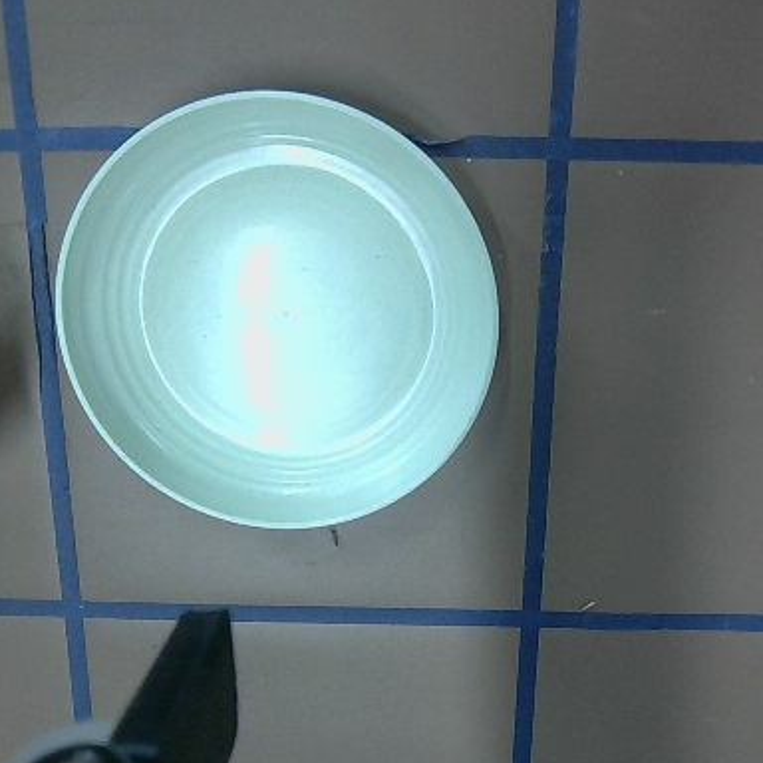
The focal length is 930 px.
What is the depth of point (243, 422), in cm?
44.4
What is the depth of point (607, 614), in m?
0.481
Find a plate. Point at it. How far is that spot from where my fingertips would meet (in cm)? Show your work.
Where the fingertips would meet: at (511, 626), depth ~ 15.9 cm
Plate: at (277, 303), depth ~ 42.9 cm
Forward = object depth - fingertip depth = 42.9 - 15.9 = 27.0 cm
Right of the fingertips ~ -8.9 cm
Down from the fingertips ~ -8.4 cm
Straight-line distance = sqrt(forward**2 + right**2 + down**2) = sqrt(27.0**2 + (-8.9)**2 + (-8.4)**2) = 29.6 cm
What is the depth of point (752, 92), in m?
0.407
